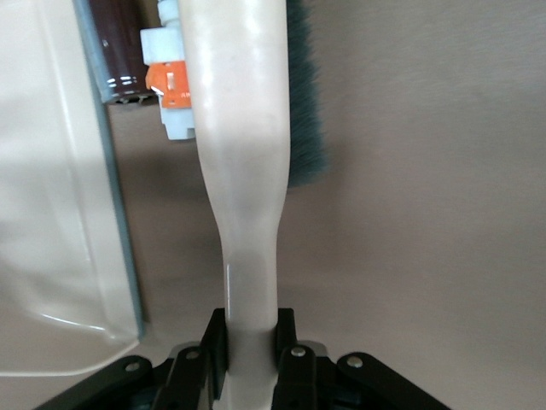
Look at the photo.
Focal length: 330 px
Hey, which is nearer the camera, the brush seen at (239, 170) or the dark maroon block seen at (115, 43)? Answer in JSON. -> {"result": "brush"}
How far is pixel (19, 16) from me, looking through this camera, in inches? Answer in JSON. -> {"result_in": 7.1}
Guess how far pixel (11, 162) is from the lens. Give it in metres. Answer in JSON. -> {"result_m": 0.203}
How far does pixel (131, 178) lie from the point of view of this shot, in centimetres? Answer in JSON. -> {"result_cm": 19.6}
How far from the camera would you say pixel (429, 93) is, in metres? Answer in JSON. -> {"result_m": 0.152}
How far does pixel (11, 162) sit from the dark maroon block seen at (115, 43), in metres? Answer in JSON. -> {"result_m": 0.111}
